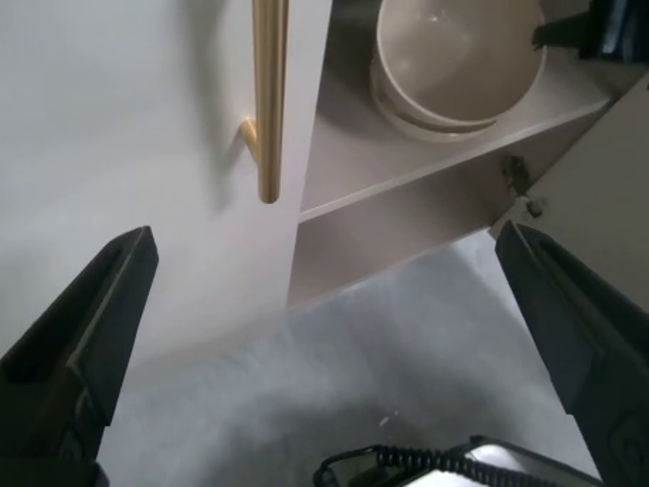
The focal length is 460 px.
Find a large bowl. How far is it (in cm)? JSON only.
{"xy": [458, 64], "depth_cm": 44.4}
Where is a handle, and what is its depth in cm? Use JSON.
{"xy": [262, 128], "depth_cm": 19.7}
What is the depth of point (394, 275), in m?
0.821
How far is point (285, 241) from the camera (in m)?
0.390
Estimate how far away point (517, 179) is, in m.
0.668
